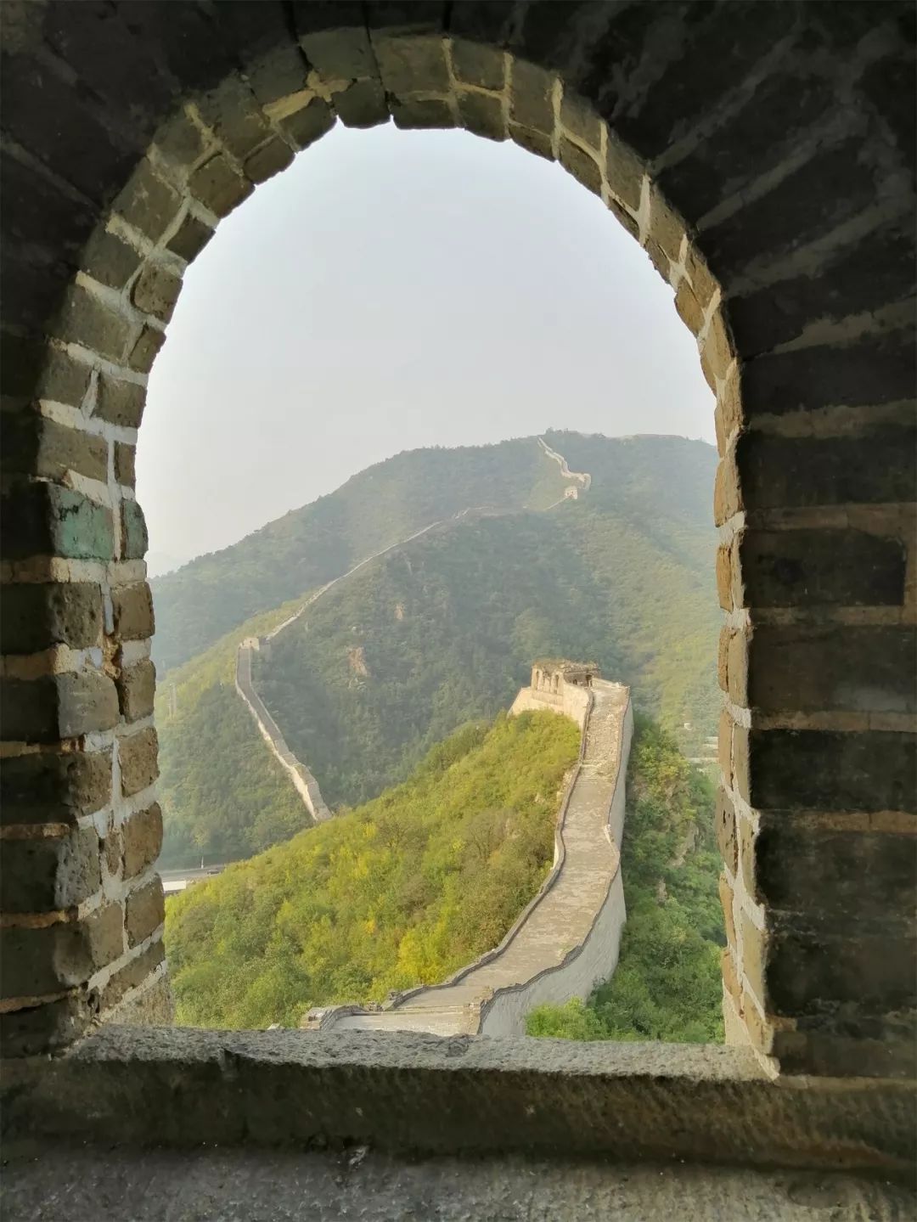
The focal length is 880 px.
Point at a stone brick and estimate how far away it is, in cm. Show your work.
Pixel: (821, 568)
Edges: (739, 565), (903, 571)
Size in the image = sqrt((903 - 739)**2 + (571 - 565)**2) = 164 px
Real size ~ 34.0 cm
Distance = focal length * real size / size in the image = 880 * 34.0 / 164 = 182.4 cm
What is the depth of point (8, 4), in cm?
188.8
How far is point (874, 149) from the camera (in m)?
1.798
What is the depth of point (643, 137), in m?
1.831
